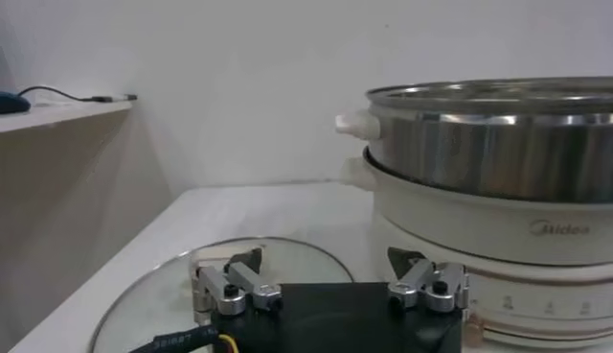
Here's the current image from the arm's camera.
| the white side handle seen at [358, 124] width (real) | 45 mm. |
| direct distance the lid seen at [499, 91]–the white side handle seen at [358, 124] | 252 mm. |
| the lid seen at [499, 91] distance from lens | 436 mm. |
